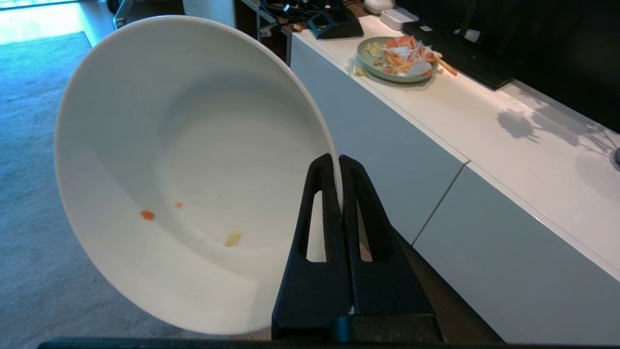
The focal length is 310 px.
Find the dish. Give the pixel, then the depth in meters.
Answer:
[194, 145], 0.173 meters

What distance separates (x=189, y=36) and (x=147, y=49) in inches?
0.76

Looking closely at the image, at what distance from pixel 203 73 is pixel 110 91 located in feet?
0.13

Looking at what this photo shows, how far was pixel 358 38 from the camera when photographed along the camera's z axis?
860 mm

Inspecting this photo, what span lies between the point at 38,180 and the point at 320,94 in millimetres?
896

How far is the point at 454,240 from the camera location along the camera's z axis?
657 mm

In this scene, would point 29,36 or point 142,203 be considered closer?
point 142,203

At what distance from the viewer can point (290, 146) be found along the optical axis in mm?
163

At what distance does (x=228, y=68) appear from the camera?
5.67 inches

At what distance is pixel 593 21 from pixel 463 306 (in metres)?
0.70

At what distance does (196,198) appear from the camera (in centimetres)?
17.9

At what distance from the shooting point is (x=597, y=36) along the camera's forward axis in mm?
649

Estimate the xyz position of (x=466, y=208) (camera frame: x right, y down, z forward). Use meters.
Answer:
(0.303, 0.060, 0.601)

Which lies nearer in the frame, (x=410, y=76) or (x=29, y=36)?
(x=410, y=76)

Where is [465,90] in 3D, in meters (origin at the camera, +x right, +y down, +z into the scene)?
(0.365, -0.203, 0.729)

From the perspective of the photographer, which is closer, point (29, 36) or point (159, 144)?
point (159, 144)

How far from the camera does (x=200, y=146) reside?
17.3cm

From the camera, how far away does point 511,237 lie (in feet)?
1.79
